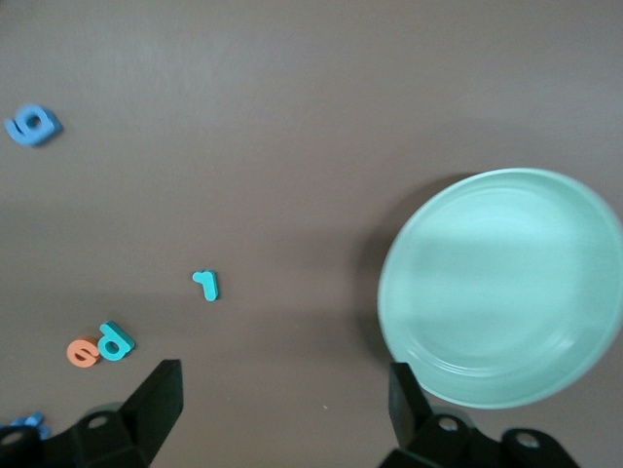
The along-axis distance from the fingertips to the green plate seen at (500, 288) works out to 15 centimetres.
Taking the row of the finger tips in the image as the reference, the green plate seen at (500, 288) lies above it.
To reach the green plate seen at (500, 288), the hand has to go right.
